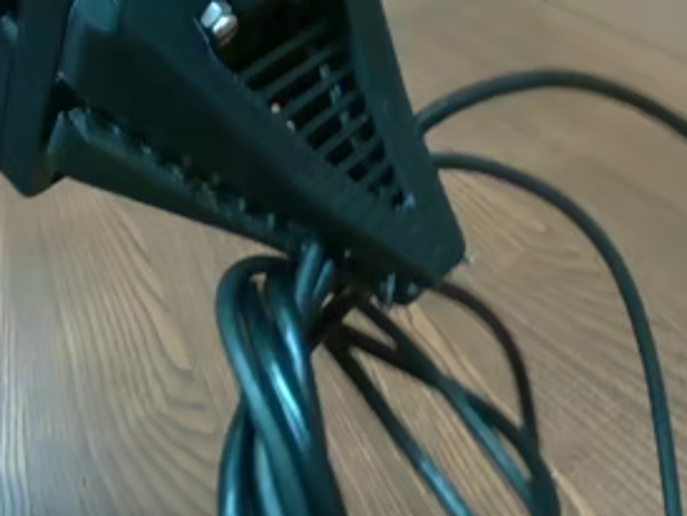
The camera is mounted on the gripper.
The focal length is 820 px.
**Question:** Which is farther away in this picture, pixel 89,494 or pixel 111,109? Tell me briefly.
**Answer:** Pixel 89,494, by depth.

**Question:** depth of pixel 308,227
Tell me briefly.
**Answer:** Estimated at 15.3 centimeters.

**Question:** How far into the scene is pixel 81,283, counting from the camera? Tell me briefly.
**Answer:** Close to 68.6 centimeters.

**Question:** How far does the camera sit from pixel 262,167? Tell me briefly.
**Answer:** Estimated at 14.3 centimeters.

**Question:** need distance pixel 111,109 to pixel 49,499
Tell me briefly.
**Answer:** 41.8 centimeters

**Question:** Check whether pixel 49,499 lies at a greater depth than pixel 230,212. (Y/N)
**Answer:** Y

**Question:** Can you measure pixel 89,494 to pixel 81,283? Tell me briefly.
**Answer:** 23.9 centimeters or so.

**Question:** Quick check: how far is pixel 230,212 from pixel 262,167? Tell me briefly.
**Answer:** Looks like 1.7 centimeters.

